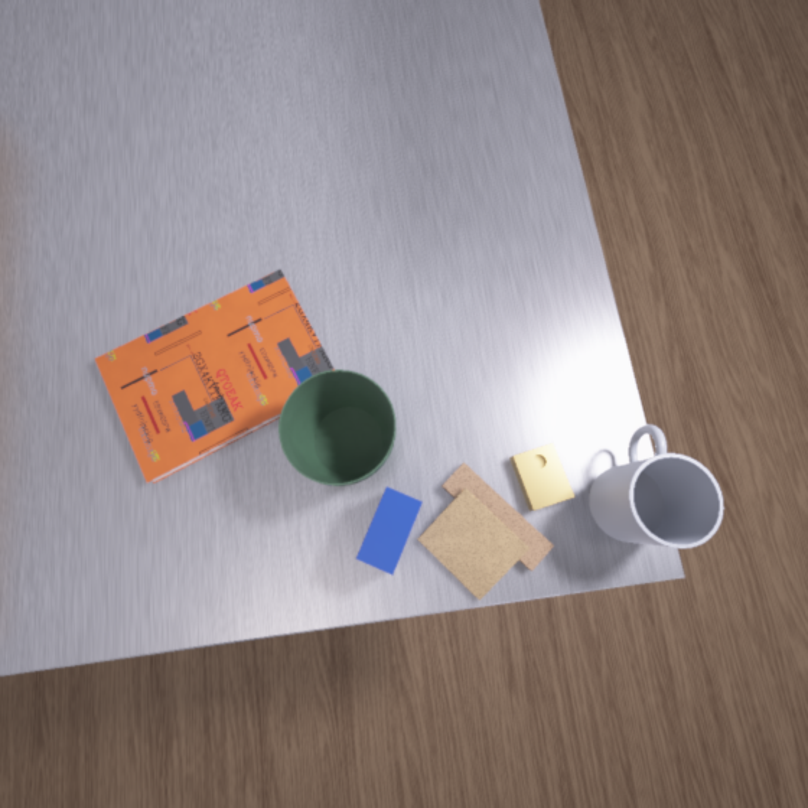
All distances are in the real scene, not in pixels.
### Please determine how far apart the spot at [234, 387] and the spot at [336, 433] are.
0.133 m

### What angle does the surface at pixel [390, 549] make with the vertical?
90 deg

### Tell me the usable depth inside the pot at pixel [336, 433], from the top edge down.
0.093 m

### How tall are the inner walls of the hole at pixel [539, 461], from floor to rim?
0.007 m

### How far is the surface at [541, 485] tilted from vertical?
90 deg

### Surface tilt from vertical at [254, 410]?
90 deg

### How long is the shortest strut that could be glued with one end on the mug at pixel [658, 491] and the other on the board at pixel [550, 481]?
0.022 m

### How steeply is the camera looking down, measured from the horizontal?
77 deg

